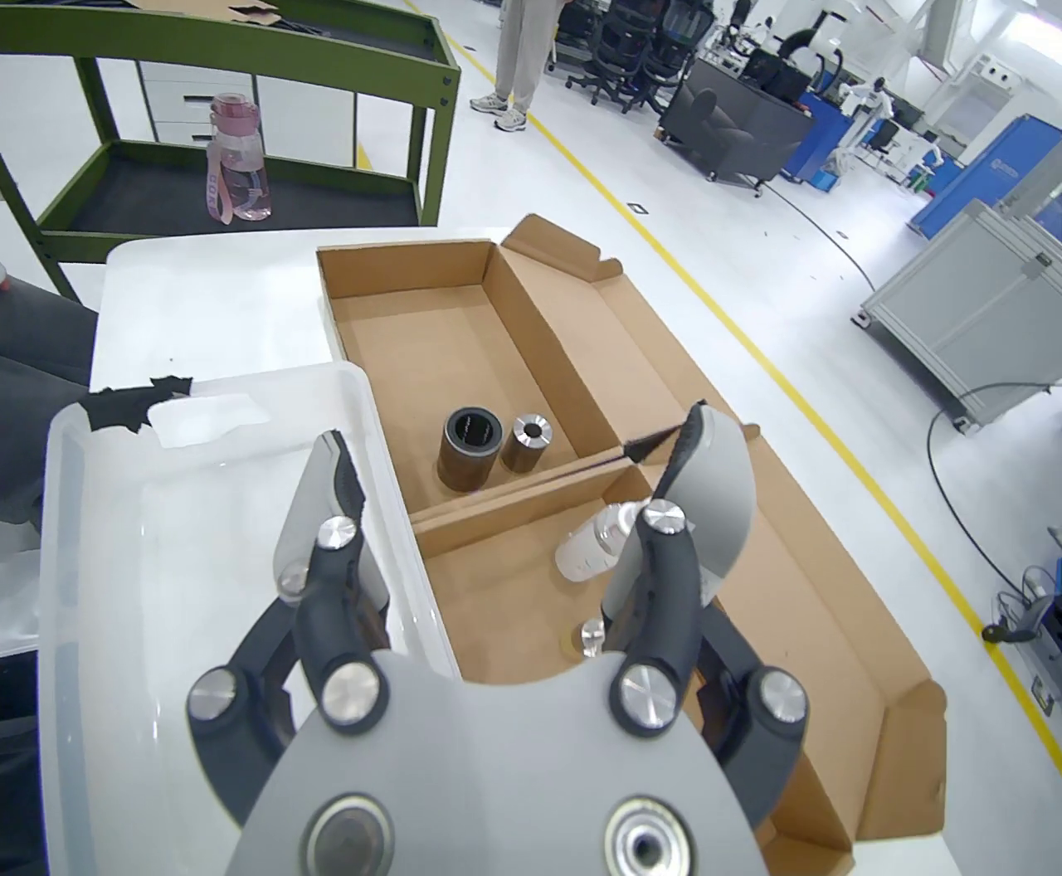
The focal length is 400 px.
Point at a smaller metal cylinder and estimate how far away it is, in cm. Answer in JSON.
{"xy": [532, 439], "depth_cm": 37.3}
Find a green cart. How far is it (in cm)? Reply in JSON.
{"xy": [332, 65], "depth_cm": 48.7}
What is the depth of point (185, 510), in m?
0.31
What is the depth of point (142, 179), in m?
0.76
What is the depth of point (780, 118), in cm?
283.8
